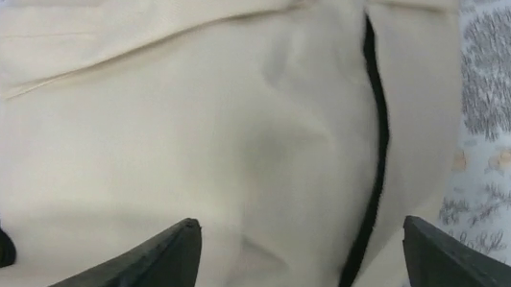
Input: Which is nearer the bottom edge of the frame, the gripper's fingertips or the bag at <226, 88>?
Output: the gripper's fingertips
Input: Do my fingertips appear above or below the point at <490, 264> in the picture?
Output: above
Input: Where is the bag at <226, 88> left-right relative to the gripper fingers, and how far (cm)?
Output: 3.3 cm to the left
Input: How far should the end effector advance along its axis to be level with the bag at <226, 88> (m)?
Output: 0.067 m
